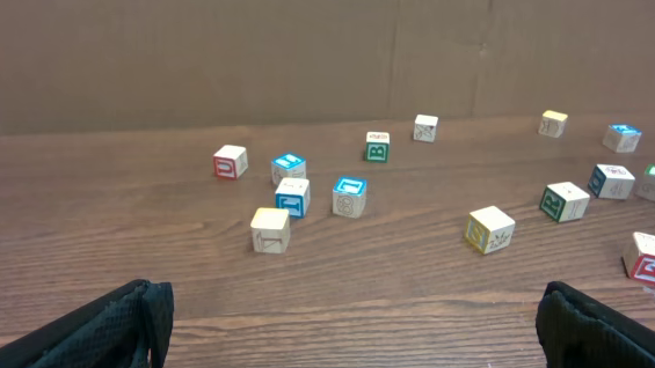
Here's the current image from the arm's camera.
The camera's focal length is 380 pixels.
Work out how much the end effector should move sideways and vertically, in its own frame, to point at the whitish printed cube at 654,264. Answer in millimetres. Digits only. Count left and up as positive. (-266, -139)
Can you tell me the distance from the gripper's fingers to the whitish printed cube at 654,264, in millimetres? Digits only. 348
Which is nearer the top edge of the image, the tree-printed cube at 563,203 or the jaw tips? the tree-printed cube at 563,203
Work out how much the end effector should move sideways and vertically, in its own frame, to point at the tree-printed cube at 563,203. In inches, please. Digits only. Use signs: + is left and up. (-9.1, -5.1)
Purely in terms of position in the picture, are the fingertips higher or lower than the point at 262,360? higher
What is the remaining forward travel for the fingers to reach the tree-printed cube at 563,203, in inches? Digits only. 10.3
